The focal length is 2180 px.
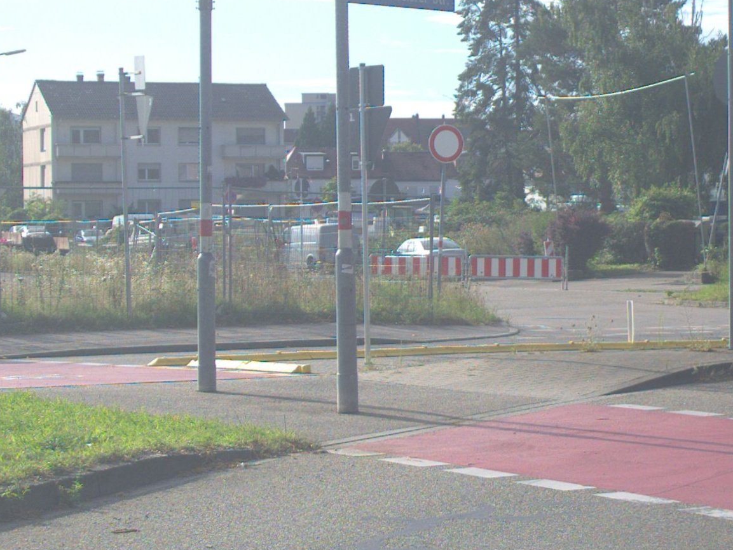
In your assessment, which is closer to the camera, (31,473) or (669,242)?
(31,473)

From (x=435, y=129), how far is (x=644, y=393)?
49.1ft

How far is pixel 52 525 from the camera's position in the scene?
11106 millimetres

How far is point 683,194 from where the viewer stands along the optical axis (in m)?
73.9

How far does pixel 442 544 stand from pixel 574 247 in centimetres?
5859

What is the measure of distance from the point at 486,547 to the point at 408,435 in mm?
5527

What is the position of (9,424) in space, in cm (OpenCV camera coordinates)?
(-243, 101, 1487)

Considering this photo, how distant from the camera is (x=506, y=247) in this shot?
246 feet

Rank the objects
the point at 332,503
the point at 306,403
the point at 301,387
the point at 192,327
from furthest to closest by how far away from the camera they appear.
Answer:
the point at 192,327 > the point at 301,387 > the point at 306,403 > the point at 332,503

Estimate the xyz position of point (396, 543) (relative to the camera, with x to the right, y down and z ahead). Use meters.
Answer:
(0.15, 1.29, 10.52)

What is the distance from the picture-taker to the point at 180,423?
15550mm

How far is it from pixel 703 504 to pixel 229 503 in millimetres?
2638

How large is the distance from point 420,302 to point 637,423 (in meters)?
16.2

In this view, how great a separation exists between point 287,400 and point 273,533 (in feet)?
25.7

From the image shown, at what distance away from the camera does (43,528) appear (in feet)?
36.2

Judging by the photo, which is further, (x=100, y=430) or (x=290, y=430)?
(x=290, y=430)

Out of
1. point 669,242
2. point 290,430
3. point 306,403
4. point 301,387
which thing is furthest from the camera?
point 669,242

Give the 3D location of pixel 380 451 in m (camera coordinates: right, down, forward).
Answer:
(0.09, 1.19, 14.84)

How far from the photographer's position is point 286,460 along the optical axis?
558 inches

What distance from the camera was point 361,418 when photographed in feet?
56.6

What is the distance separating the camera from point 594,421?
1710 cm

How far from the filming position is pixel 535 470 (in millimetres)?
13545
